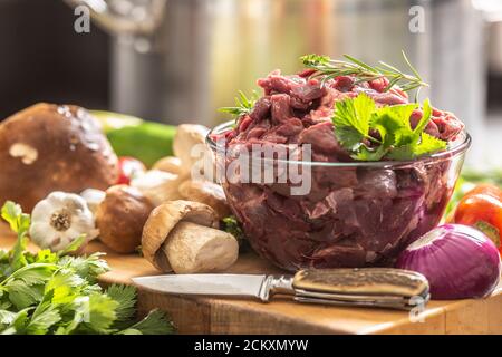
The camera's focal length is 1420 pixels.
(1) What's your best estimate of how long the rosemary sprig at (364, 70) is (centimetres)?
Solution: 10 cm.
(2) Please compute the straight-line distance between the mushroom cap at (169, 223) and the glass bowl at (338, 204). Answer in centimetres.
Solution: 14 cm.
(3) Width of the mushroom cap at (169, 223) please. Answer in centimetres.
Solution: 6 cm.
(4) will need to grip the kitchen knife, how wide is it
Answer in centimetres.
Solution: 2 cm.
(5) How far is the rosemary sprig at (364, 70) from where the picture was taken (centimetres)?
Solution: 111 cm.
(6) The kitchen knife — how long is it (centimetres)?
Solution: 21 cm.
